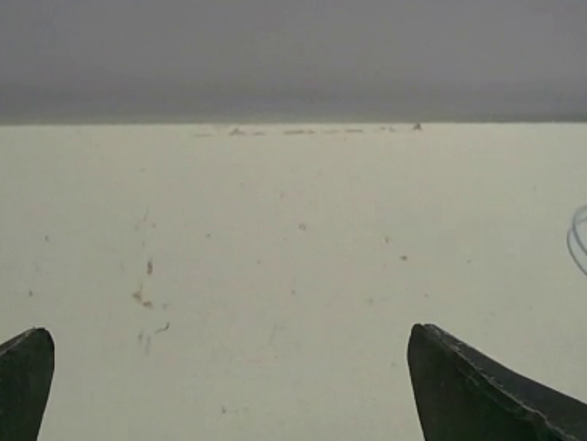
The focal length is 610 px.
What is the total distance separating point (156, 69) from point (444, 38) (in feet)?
1.114

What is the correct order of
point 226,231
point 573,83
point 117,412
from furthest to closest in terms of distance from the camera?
1. point 573,83
2. point 226,231
3. point 117,412

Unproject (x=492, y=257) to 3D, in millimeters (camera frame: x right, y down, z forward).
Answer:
(209, 40, 649)

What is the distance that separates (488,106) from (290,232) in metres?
0.380

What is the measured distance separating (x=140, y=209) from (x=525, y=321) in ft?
1.298

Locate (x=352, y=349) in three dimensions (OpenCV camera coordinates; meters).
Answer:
(0.052, 0.116, 0.544)

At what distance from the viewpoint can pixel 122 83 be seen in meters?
0.681

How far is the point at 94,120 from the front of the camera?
689 mm

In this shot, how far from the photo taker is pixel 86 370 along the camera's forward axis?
1.586ft

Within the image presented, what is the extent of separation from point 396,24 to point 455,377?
645 mm

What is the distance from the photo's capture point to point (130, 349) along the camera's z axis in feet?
1.651

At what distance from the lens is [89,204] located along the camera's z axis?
1.951ft

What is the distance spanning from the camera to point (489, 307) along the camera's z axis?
603mm

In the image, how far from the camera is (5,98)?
0.663 m

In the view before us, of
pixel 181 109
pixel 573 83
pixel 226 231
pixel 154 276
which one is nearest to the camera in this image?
pixel 154 276

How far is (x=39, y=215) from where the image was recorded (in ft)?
1.889

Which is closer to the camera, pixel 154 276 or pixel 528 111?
pixel 154 276

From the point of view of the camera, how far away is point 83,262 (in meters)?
0.550

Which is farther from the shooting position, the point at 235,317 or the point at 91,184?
the point at 91,184

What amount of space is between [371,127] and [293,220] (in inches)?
7.64

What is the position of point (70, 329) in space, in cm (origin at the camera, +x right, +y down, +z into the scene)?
(-19.0, 9.3, 50.5)

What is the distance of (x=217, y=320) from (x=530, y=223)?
377 mm
